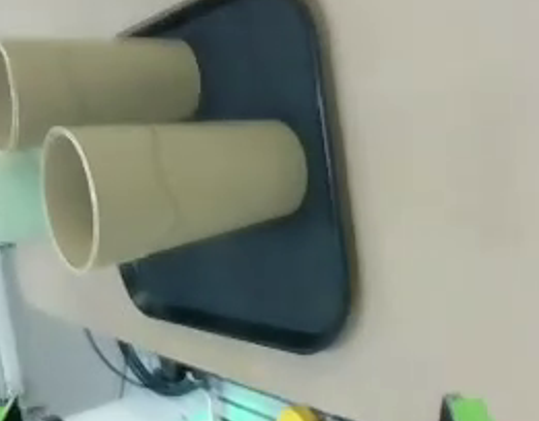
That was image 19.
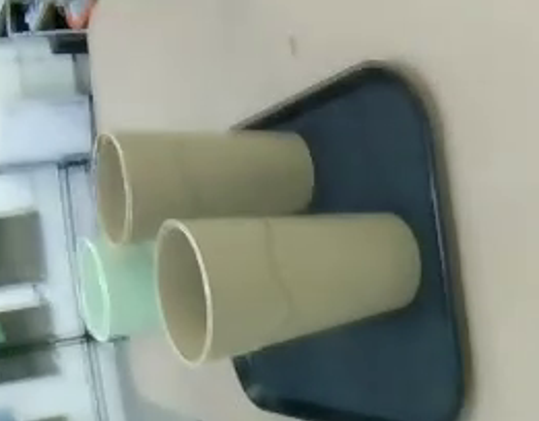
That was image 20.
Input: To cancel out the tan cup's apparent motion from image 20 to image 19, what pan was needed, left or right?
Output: left
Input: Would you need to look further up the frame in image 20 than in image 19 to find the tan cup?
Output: no
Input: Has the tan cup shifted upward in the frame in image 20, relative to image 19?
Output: no
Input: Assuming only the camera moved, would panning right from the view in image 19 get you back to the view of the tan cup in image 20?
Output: no
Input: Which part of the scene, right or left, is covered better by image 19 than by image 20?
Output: right
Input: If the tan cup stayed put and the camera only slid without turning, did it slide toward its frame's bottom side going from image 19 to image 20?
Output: no
